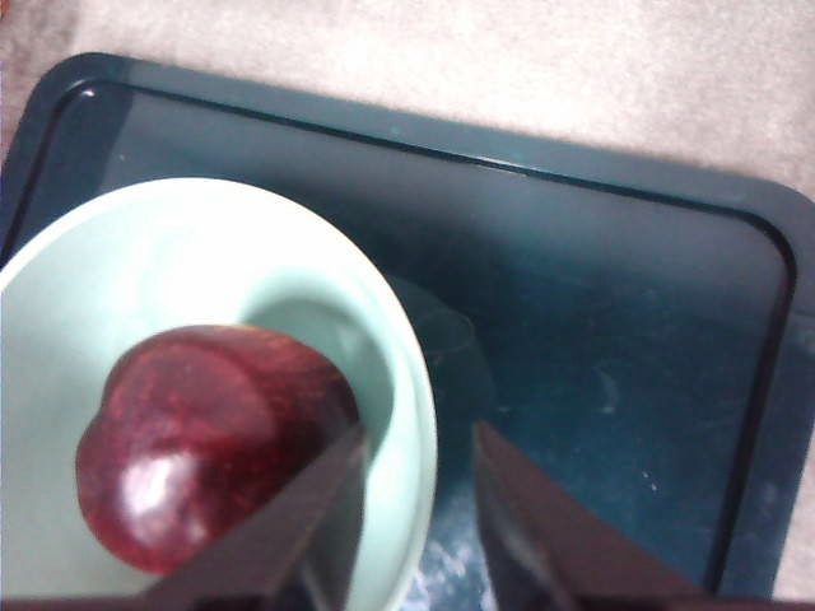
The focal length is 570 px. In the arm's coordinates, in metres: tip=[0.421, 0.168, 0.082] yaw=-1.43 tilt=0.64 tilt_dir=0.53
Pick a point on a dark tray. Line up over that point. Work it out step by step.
Dark tray: at (609, 306)
Spot straight below the gripper: (422, 441)
Error right in the image ≈ 0.043 m
Error up in the image ≈ 0.037 m
Image right, in the arm's axes = (cos(yaw), sin(yaw)) = (cos(-1.43), sin(-1.43)) = (0.140, -0.990)
Image up, in the arm's axes = (-sin(yaw), cos(yaw)) = (0.990, 0.140)
Move = error right × image right + error up × image up = 0.043 × (0.140, -0.990) + 0.037 × (0.990, 0.140) = (0.043, -0.037) m
New position = tip + move = (0.421, 0.168) + (0.043, -0.037) = (0.464, 0.131) m
Distance to move = √(0.043² + (-0.037)²) = 0.057 m
Lined up before the move (within 0.02 m)? 0.057 ≥ 0.02, so no
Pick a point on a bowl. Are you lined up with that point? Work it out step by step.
Bowl: at (157, 255)
Spot straight below the gripper: (422, 441)
Error right in the image ≈ -0.073 m
Error up in the image ≈ 0.047 m
Image right, in the arm's axes = (cos(yaw), sin(yaw)) = (cos(-1.43), sin(-1.43)) = (0.140, -0.990)
Image up, in the arm's axes = (-sin(yaw), cos(yaw)) = (0.990, 0.140)
Move = error right × image right + error up × image up = -0.073 × (0.140, -0.990) + 0.047 × (0.990, 0.140) = (0.036, 0.079) m
New position = tip + move = (0.421, 0.168) + (0.036, 0.079) = (0.457, 0.247) m
Distance to move = √(0.036² + 0.079²) = 0.087 m
Lined up (within 0.02 m)? 0.087 ≥ 0.02, so no
